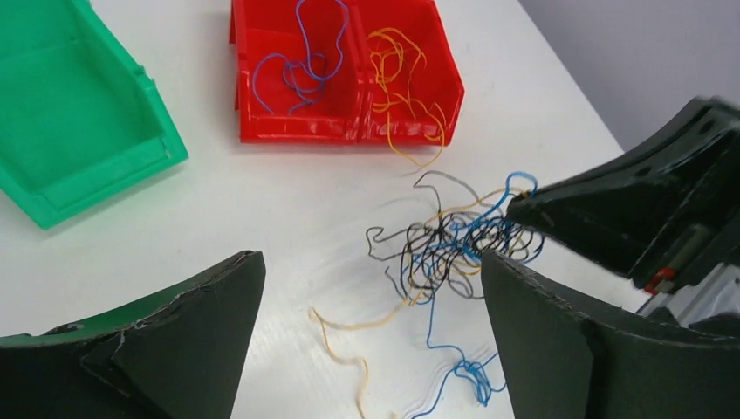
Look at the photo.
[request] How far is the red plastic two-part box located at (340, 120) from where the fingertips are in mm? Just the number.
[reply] 269
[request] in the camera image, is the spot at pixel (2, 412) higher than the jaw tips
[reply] no
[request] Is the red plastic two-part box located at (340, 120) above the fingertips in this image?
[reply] yes
